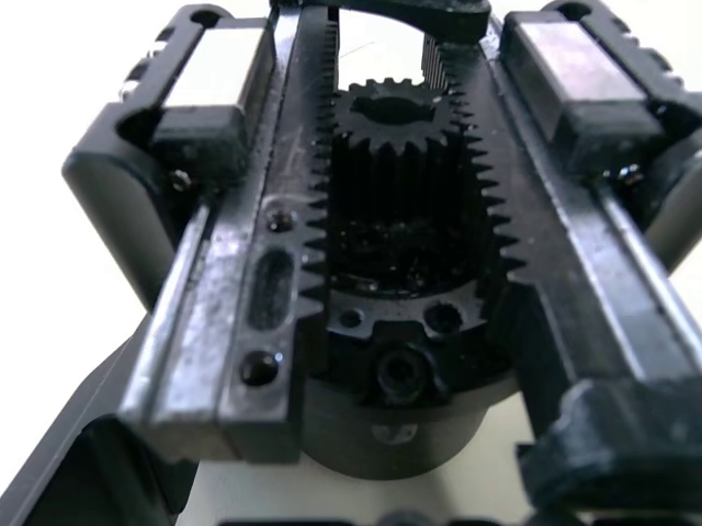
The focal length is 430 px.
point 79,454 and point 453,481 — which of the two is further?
point 453,481

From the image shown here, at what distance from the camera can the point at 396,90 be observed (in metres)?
0.068

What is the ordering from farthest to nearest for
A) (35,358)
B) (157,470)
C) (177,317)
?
(35,358) > (157,470) > (177,317)

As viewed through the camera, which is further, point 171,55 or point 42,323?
point 42,323

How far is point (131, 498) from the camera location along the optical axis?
0.213ft

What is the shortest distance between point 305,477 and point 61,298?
0.263 ft

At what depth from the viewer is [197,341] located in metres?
0.045

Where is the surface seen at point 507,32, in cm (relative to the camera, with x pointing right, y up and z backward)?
(2.4, 3.5, -6.5)

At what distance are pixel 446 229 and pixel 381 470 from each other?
0.050 meters

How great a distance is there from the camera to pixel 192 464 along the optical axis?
7.6 cm

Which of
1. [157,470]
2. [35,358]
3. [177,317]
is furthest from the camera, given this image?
[35,358]

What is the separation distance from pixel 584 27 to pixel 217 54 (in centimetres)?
5.4

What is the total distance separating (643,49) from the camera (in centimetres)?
6.1

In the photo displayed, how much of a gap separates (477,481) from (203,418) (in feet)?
0.219

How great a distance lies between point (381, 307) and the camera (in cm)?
6.2

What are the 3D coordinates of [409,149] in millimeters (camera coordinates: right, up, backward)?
(9, 17, -65)

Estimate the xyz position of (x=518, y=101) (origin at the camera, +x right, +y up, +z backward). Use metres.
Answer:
(0.024, 0.023, -0.060)

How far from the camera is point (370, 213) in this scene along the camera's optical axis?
2.85 inches

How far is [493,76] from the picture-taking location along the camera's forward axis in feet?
0.212

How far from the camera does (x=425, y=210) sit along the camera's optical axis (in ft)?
0.230

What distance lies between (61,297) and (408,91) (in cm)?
10.4
